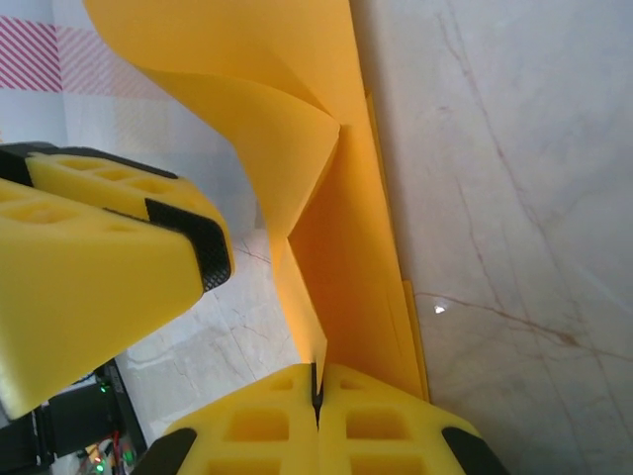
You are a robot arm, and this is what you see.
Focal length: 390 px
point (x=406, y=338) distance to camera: 7.7 centimetres
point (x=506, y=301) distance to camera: 6.1 centimetres
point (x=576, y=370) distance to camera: 5.4 centimetres
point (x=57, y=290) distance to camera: 6.8 centimetres
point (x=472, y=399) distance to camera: 6.9 centimetres
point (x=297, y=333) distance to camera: 11.1 centimetres
